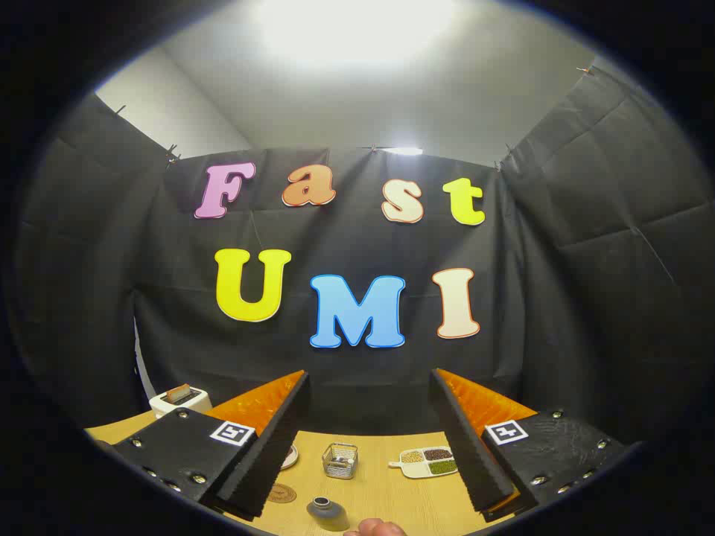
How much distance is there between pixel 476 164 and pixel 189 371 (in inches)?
67.50

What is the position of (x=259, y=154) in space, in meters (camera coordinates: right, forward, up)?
(-0.490, 1.015, 0.643)

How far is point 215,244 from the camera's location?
0.884 metres

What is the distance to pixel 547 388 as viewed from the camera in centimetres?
54.0

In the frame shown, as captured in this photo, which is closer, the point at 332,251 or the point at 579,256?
the point at 579,256

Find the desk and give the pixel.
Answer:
(383, 495)

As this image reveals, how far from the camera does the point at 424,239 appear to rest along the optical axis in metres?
0.914

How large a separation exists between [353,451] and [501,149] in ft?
10.654

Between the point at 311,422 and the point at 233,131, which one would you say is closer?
the point at 311,422

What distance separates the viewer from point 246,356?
2.536 feet

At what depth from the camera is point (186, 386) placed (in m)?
0.529

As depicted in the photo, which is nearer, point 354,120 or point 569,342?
point 569,342

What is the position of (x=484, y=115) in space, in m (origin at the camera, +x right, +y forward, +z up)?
(1.255, 1.777, 1.831)

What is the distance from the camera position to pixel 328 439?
60.3 cm

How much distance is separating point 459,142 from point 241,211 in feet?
8.160

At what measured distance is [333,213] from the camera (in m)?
0.927

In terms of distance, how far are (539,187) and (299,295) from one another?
3.436ft

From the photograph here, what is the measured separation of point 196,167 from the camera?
0.986 metres

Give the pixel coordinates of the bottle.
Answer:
[328,513]
